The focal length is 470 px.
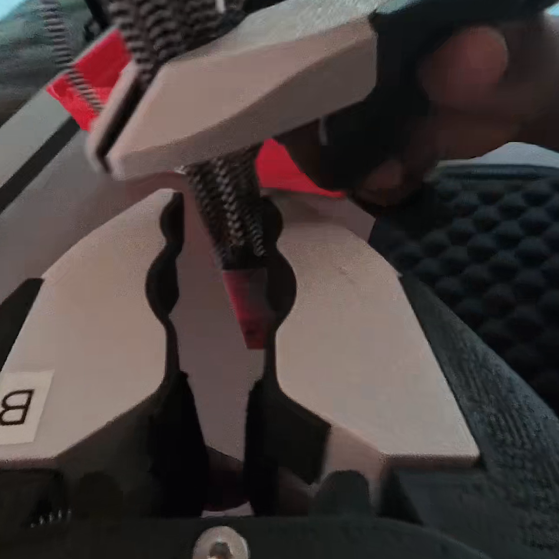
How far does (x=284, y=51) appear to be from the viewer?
84 mm

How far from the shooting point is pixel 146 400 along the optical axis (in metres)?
0.070

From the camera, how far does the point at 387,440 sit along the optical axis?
6.9 cm

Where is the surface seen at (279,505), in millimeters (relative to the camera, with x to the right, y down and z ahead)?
(-3, 104, 237)

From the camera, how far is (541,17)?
15.3cm

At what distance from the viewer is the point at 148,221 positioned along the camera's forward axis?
4.19 inches

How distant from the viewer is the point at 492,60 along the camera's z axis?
104mm

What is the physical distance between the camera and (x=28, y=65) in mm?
3047

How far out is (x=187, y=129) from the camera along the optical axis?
85mm

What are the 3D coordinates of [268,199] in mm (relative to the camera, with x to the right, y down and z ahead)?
(-4, -21, 118)

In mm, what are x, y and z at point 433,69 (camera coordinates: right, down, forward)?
(34, -48, 107)

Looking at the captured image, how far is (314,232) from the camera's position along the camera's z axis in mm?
108
